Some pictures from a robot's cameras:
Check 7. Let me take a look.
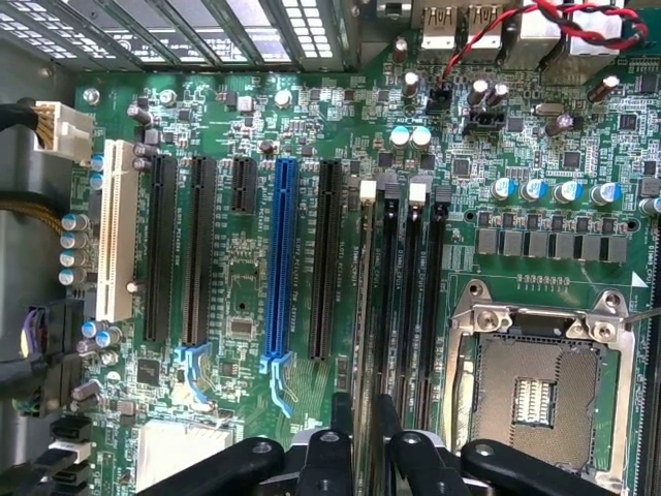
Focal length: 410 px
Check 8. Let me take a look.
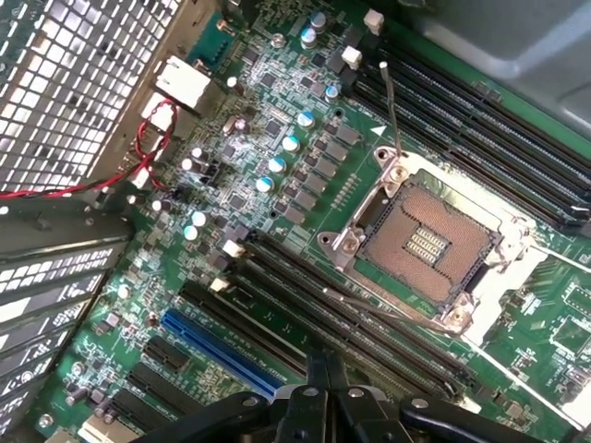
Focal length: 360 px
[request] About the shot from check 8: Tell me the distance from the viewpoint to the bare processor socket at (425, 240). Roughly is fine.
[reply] 20 centimeters, roughly.
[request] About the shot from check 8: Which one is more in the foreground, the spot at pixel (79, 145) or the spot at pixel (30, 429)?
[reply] The spot at pixel (79, 145) sits closer.
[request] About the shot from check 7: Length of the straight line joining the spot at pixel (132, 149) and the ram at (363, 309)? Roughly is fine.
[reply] 13 centimeters
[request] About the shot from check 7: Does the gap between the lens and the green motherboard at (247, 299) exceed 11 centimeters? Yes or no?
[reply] Yes.
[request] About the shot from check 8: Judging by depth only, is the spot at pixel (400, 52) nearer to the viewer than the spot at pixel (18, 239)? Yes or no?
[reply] No.
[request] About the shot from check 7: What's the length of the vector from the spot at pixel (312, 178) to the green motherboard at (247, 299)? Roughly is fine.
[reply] Just about 7 centimeters.
